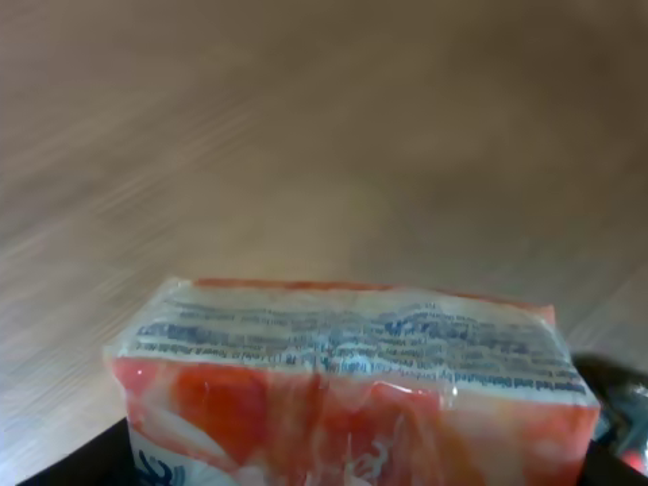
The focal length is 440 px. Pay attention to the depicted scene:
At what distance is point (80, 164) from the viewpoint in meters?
0.17

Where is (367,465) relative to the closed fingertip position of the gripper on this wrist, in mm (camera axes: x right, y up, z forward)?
(2, 2, -32)

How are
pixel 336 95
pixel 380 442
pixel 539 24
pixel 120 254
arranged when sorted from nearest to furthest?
pixel 380 442 < pixel 120 254 < pixel 336 95 < pixel 539 24

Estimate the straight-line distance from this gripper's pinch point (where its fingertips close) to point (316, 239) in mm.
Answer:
95

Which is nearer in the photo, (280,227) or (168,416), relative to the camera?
(168,416)

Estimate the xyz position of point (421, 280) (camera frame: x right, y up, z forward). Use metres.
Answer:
(0.043, -0.016, 0.189)

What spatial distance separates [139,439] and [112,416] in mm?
116

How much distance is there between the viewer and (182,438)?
0.07 meters

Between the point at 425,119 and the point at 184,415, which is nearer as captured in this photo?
the point at 184,415

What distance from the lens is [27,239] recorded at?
0.16m

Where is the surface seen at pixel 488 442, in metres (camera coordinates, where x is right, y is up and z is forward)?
(0.023, -0.028, 0.060)

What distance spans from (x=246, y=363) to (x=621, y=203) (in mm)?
221

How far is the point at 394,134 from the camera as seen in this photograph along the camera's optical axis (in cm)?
19.3

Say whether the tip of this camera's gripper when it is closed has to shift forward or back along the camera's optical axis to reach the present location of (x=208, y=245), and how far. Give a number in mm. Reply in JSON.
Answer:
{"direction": "forward", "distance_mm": 80}

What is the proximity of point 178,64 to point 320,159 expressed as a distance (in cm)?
6.9

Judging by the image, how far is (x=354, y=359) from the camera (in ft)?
0.21

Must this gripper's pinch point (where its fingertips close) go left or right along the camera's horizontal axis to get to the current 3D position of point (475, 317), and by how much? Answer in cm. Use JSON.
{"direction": "right", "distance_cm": 2.2}

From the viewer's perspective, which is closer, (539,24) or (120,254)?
(120,254)

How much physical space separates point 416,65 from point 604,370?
16.9 cm

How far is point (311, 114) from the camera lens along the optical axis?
0.19m

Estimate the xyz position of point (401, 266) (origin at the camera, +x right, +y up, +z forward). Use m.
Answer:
(0.034, -0.010, 0.188)

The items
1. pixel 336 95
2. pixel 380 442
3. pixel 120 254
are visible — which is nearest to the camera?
pixel 380 442

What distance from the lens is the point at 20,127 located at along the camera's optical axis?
0.17 meters

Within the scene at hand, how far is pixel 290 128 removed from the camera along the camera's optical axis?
0.18 m

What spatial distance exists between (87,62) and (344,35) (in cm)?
10.5

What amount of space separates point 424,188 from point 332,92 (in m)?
0.06

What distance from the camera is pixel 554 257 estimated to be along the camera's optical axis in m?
0.20
